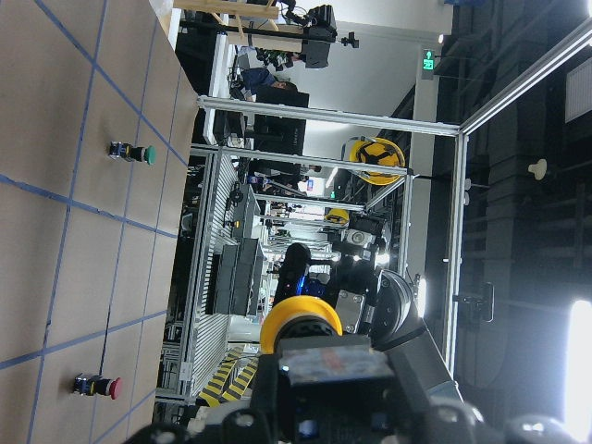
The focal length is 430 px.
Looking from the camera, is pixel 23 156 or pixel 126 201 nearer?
pixel 23 156

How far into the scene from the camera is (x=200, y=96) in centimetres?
135.0

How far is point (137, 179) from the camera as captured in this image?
0.98 m

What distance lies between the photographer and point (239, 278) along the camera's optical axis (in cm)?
200.8

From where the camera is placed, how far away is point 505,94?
1080 mm

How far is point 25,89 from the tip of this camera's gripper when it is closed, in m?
0.58

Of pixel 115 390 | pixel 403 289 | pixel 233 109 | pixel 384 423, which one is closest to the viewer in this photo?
pixel 384 423

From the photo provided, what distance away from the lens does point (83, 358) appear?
818 millimetres

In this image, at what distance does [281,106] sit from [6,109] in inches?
35.56

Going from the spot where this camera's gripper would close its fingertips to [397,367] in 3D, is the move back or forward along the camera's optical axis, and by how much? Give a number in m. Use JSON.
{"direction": "back", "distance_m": 0.018}

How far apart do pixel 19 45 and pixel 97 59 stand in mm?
208

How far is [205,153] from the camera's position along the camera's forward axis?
1.86 metres

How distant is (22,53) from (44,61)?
0.05 m

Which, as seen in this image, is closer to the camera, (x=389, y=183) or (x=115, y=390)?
(x=115, y=390)

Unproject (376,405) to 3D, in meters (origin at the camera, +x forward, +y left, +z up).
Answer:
(0.130, -0.023, -0.056)

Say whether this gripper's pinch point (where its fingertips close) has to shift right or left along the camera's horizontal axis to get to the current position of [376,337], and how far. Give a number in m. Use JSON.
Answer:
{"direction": "right", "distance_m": 0.053}

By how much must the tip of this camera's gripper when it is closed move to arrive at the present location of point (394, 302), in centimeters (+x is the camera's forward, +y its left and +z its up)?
(20.0, -6.8, -1.0)

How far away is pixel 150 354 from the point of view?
1251mm

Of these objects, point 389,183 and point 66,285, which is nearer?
point 66,285

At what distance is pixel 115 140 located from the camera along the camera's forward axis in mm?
837

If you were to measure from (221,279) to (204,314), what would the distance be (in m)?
0.19

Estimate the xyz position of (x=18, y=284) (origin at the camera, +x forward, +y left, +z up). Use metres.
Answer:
(0.589, 0.389, -0.087)

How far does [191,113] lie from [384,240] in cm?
121.5

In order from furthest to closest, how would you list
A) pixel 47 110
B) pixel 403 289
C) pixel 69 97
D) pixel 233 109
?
pixel 233 109 > pixel 69 97 > pixel 47 110 > pixel 403 289

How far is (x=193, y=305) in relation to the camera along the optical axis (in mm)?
1830

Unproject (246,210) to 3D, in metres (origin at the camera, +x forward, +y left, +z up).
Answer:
(2.371, 0.297, 0.060)

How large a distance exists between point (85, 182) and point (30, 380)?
0.33 metres
